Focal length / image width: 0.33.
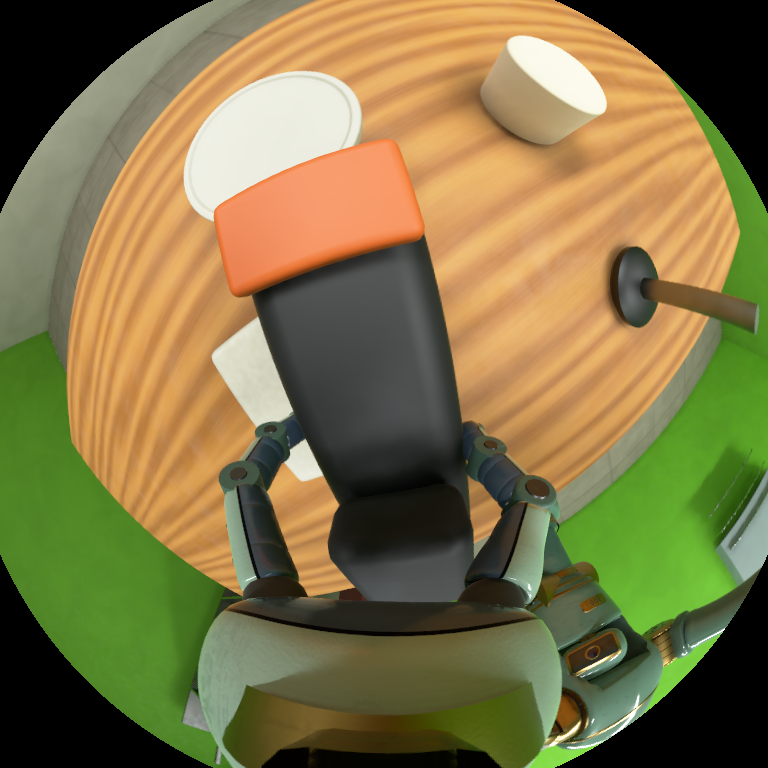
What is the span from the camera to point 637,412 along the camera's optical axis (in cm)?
25.8

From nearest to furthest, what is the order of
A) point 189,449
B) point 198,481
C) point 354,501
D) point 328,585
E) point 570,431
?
point 354,501 < point 570,431 < point 189,449 < point 198,481 < point 328,585

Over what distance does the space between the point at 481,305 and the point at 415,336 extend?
0.181 meters

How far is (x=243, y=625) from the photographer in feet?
0.059

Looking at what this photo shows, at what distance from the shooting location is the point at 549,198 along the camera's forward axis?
0.165 metres

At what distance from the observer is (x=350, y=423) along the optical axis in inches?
2.87

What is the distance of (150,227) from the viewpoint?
0.555ft

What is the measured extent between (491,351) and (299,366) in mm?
209

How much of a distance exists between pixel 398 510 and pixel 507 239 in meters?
0.235

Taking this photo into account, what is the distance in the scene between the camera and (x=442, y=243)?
19.3 centimetres

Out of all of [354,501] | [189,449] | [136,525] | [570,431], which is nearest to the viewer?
[354,501]

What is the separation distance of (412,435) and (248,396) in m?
0.126

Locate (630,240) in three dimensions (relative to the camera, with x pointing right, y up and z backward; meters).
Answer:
(0.303, 0.176, -0.167)

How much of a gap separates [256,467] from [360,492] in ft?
0.129

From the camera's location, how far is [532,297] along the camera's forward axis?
0.207m

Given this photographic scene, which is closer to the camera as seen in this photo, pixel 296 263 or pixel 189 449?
pixel 296 263

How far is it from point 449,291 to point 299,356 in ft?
0.594

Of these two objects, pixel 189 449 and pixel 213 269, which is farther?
pixel 189 449

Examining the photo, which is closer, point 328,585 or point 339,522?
point 339,522

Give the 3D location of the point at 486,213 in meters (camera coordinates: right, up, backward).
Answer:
(0.092, 0.154, -0.179)

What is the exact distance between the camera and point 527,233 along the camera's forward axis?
18.3 centimetres

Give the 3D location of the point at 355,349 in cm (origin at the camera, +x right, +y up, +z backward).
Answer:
(-0.7, 0.9, -6.5)

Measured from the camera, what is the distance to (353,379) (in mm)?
68
